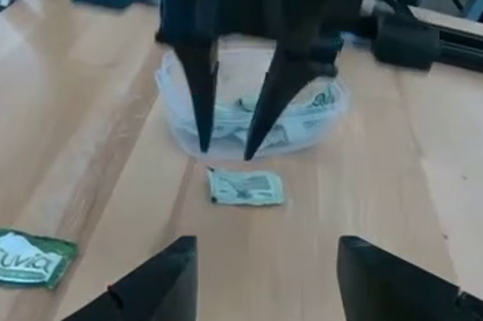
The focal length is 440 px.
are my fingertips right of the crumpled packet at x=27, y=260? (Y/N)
Y
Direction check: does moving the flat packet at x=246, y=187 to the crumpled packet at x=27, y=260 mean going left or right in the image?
left
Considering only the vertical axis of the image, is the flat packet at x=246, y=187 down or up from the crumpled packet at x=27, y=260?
up
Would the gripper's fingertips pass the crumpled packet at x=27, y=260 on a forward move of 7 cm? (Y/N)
N
